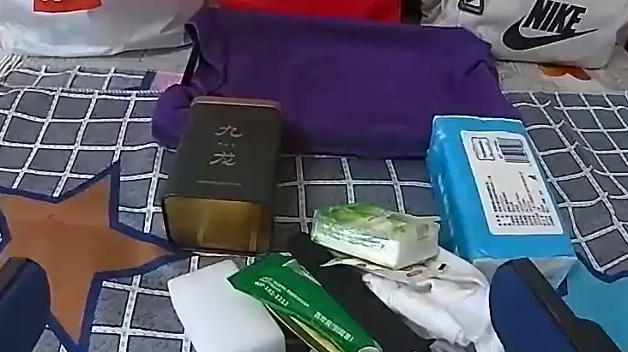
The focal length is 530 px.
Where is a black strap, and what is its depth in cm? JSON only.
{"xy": [371, 310], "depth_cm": 30.6}
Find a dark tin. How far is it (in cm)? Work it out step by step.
Position in the image: (223, 173)
Edge pixels: (170, 169), (277, 180)
Apparent size = √((277 − 170)² + (180 − 169)²) = 108 px
Actual size ≈ 7.9 cm
Distance from the camera = focal length × actual size ÷ apparent size = 530 × 7.9 ÷ 108 = 38.8 cm
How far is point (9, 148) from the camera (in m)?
0.478
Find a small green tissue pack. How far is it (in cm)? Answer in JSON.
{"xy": [375, 235], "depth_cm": 32.4}
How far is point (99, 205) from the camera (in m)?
0.426
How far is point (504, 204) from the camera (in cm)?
36.9
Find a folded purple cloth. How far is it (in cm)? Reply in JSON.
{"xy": [332, 74], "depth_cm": 59.1}
